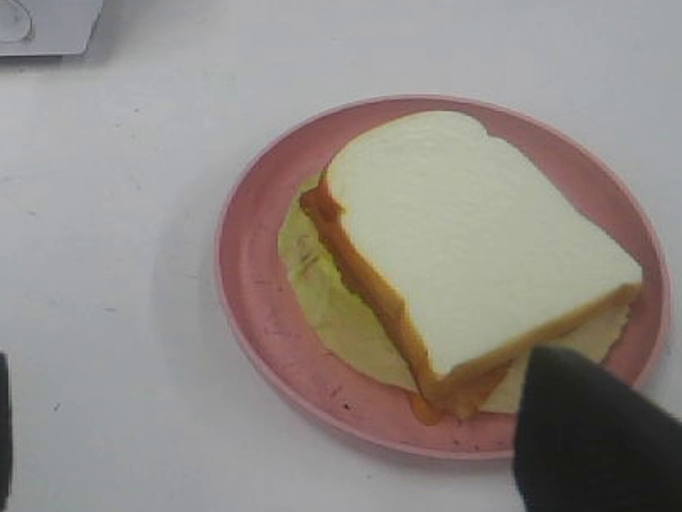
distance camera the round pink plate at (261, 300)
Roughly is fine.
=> The round pink plate at (261, 300) has a depth from the camera of 41cm.
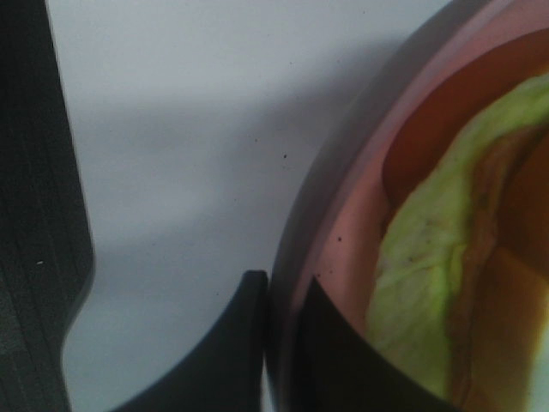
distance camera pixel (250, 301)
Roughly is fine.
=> Pixel (250, 301) has a depth from the camera of 10cm.
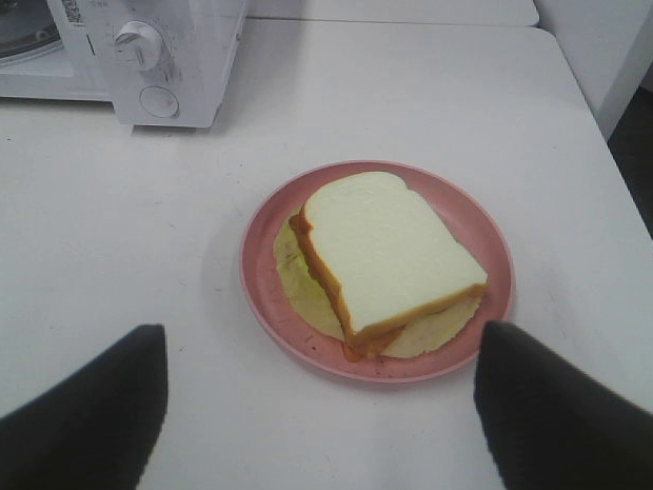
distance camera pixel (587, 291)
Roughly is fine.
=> Pixel (587, 291) has a depth from the camera of 42cm.
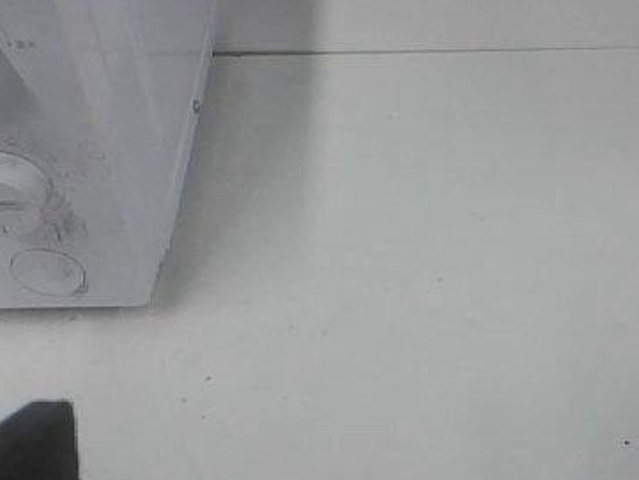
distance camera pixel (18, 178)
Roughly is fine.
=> Pixel (18, 178) has a depth from the camera of 39cm.
